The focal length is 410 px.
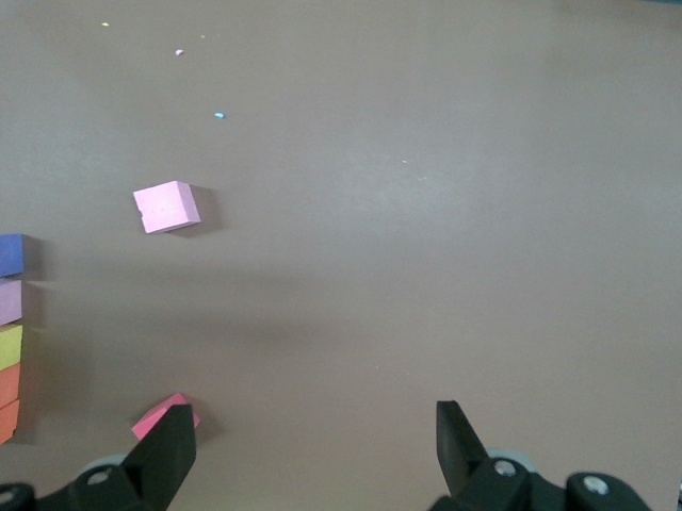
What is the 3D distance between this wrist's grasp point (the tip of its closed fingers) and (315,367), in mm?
509

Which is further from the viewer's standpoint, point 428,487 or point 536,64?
point 428,487

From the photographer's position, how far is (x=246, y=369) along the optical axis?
656mm

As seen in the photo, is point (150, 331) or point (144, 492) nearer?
point (144, 492)

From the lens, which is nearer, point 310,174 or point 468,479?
point 468,479

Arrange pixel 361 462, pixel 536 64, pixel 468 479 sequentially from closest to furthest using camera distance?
pixel 468 479, pixel 536 64, pixel 361 462

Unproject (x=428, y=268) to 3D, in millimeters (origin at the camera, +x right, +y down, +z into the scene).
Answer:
(134, 18, 649)

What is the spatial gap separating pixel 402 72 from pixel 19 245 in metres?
0.64

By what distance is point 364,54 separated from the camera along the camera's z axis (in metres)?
0.62

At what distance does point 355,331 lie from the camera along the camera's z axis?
0.66 metres

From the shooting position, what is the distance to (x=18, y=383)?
0.64 meters

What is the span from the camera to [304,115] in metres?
0.62

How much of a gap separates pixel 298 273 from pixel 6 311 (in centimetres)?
43.5

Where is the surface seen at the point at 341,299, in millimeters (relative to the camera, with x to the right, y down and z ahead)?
(-3, 67, 650)

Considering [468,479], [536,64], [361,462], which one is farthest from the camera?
[361,462]

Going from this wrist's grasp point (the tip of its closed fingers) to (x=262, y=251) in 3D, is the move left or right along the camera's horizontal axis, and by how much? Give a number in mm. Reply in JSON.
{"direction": "left", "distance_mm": 114}

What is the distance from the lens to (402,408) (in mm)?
669

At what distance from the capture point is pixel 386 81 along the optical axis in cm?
62.1

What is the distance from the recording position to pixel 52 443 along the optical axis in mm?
657

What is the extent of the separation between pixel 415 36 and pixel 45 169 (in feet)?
1.95

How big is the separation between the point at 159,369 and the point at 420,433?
434 millimetres

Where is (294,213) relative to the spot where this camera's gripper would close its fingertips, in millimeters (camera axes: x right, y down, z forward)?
(-64, -127, 471)

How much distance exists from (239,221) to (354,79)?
0.28 m

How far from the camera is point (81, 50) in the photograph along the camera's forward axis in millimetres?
603

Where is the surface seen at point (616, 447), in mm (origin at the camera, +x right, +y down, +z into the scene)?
(460, 321, 687)

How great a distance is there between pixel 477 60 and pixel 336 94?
0.22 metres

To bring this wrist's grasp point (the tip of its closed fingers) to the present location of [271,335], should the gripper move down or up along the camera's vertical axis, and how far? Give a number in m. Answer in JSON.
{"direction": "down", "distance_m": 0.065}
